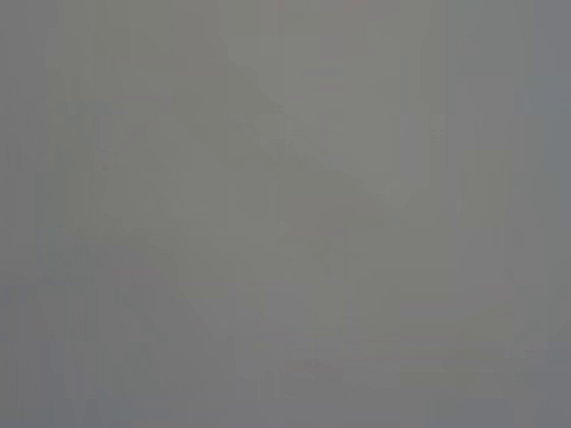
In camera coordinates, point <475, 340> has a depth of 32.4 cm.
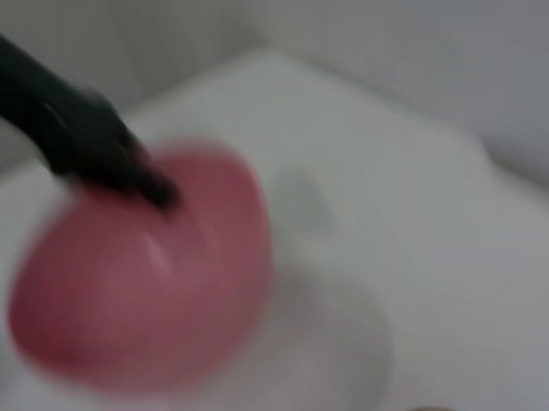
In camera coordinates, point <336, 145> has a depth of 58.2 cm.
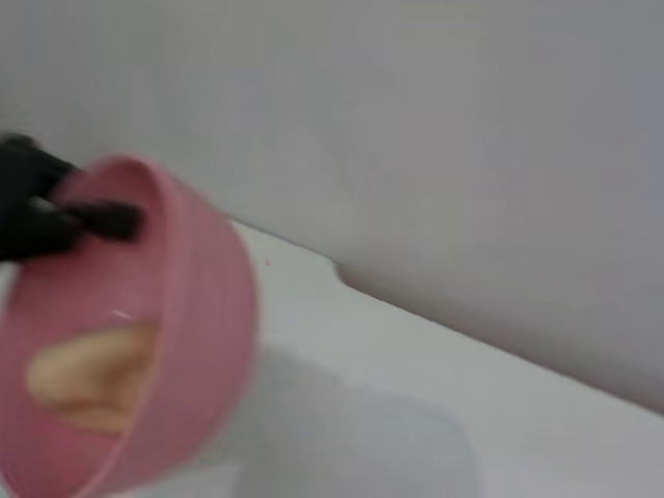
In camera coordinates, point <258, 253> has a depth of 66.8 cm.
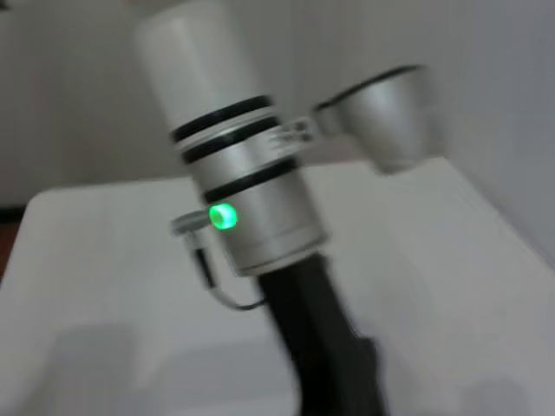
In camera coordinates, point <47, 281> has a depth of 57.9 cm.
